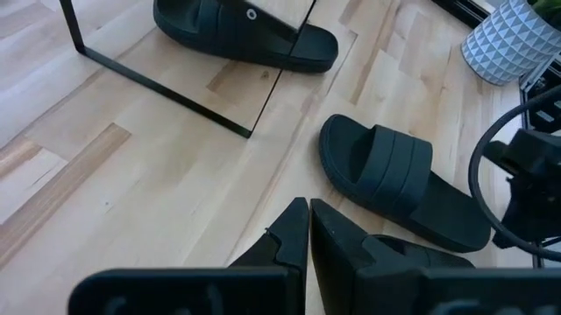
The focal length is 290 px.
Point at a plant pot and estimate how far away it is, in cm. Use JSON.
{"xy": [513, 42], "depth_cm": 50.7}
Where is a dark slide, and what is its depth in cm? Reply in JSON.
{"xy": [377, 160], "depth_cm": 30.4}
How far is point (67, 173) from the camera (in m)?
0.25
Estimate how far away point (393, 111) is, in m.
0.41
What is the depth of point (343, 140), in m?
0.34
